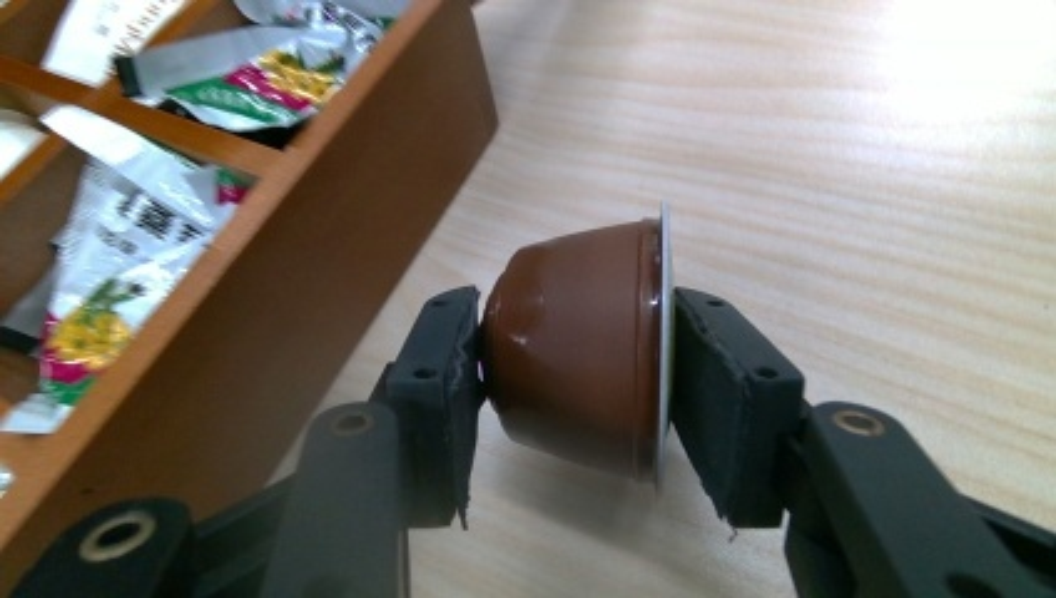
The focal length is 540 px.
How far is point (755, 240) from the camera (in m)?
0.14
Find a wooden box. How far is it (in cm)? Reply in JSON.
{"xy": [180, 429], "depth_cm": 10.3}
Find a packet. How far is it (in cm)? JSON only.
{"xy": [153, 205], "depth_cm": 12.0}
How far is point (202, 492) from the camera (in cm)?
11.4
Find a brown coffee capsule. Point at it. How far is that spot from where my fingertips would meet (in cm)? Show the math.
Where the fingertips would meet: at (569, 330), depth ≈ 11.2 cm
Brown coffee capsule: at (576, 302), depth ≈ 8.6 cm
Forward = object depth - fingertip depth = 8.6 - 11.2 = -2.6 cm
Right of the fingertips ≈ -0.1 cm
Down from the fingertips ≈ -0.6 cm
Distance = √(forward² + right² + down²) = √((-2.6)² + (-0.1)² + (-0.6)²) = 2.7 cm
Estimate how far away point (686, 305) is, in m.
0.09
